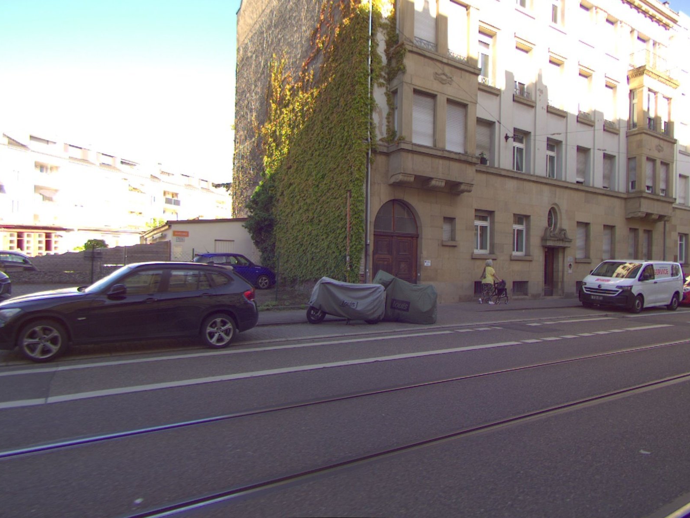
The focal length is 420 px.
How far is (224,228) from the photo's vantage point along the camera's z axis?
2267 cm

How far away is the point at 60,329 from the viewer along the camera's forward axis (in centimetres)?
676

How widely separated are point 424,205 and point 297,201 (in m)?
5.37

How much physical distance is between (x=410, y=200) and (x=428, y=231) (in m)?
1.36

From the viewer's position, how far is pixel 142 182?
65.2 meters

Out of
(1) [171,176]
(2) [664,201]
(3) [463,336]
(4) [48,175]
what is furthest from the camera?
(1) [171,176]

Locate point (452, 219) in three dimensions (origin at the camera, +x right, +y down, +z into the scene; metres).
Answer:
(4.21, -1.50, 16.71)

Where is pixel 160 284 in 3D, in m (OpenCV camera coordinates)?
(-3.30, 0.44, 7.55)

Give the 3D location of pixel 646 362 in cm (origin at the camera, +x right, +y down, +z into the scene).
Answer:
(482, 160, 685)

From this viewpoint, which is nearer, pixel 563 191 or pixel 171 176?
pixel 563 191

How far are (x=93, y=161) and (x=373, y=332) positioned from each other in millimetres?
60805

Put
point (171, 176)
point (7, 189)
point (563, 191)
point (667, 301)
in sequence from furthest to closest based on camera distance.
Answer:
1. point (171, 176)
2. point (7, 189)
3. point (563, 191)
4. point (667, 301)

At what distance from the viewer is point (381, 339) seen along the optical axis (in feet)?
28.3

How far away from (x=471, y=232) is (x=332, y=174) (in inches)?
264

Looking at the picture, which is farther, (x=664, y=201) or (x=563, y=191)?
(x=664, y=201)

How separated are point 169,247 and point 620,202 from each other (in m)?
24.1

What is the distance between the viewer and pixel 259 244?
21.0 metres

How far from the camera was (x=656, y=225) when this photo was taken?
2544 cm

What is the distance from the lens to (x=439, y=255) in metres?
16.4

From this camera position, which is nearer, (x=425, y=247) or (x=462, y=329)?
(x=462, y=329)

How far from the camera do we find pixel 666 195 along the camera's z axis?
24293 mm

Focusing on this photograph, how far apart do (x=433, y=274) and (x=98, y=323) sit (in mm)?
11836

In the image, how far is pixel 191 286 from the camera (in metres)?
9.12
